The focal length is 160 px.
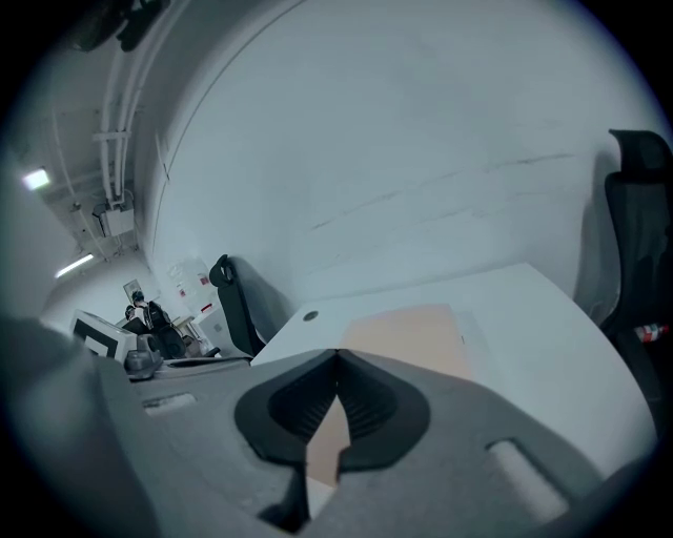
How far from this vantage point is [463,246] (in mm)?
423

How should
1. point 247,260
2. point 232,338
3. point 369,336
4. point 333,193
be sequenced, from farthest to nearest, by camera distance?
point 232,338 → point 247,260 → point 333,193 → point 369,336

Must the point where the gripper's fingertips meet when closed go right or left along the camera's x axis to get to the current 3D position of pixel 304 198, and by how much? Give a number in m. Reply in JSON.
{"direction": "left", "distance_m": 0.117}

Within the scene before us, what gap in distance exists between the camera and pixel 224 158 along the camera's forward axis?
605 millimetres

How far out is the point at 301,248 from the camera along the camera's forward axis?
65.3 centimetres

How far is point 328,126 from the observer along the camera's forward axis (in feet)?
1.375

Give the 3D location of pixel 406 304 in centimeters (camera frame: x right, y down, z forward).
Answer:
(21.3, 11.1, 46.2)

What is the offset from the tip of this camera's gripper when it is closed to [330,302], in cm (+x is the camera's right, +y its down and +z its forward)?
(-2.2, 9.0, 55.6)

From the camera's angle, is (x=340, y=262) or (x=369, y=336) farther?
(x=340, y=262)

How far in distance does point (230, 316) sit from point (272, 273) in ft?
1.435

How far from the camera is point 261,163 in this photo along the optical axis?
55.6 cm

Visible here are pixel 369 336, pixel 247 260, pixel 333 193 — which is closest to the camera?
pixel 369 336

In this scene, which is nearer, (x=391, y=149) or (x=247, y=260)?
(x=391, y=149)

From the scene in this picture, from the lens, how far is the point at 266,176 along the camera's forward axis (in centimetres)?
57.2

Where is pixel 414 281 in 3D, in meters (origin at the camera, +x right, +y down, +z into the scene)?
(0.271, 0.045, 0.525)

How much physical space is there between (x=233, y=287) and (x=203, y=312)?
2.103 feet

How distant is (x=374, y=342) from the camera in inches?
11.80

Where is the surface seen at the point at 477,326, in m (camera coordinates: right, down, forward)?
(0.319, 0.132, 0.280)

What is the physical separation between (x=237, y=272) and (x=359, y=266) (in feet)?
2.571

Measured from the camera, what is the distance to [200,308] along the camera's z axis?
3.295 feet

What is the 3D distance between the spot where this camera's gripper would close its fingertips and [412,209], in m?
0.474

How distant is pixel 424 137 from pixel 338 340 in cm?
64.4

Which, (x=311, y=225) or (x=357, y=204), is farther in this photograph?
(x=311, y=225)

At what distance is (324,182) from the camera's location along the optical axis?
50.8 centimetres

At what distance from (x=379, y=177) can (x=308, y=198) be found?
0.260m

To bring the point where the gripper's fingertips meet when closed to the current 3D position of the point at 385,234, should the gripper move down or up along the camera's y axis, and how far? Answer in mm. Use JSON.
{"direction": "up", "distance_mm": 164}

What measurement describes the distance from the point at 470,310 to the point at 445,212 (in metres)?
0.287
